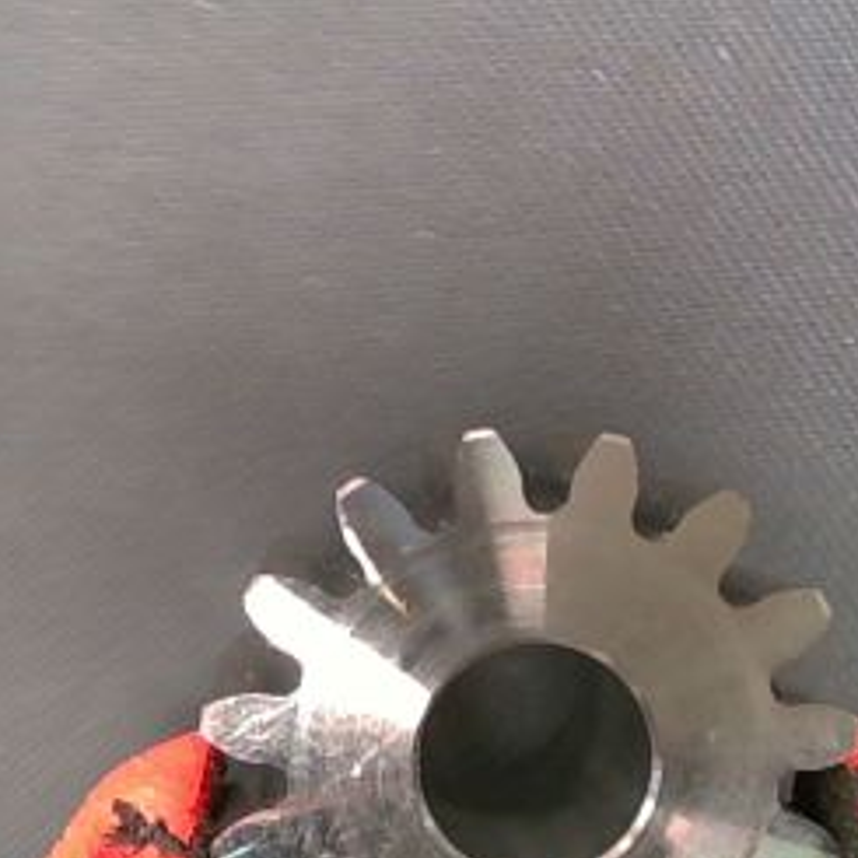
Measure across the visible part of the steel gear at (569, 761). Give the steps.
True size ≈ 3.7 cm
Opposite edges: (224, 752), (809, 768)
Size in the image = sqrt((809 - 224)^2 + (768 - 752)^2) = 585 px
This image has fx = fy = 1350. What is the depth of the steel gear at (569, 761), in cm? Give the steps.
Depth = focal length * true size / size in the image = 1350 * 3.7 / 585 = 8.5 cm
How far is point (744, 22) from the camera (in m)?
0.116
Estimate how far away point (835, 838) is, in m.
0.085
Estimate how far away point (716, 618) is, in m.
0.085
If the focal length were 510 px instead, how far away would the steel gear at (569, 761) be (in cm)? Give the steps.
Depth = focal length * true size / size in the image = 510 * 3.7 / 585 = 3.2 cm
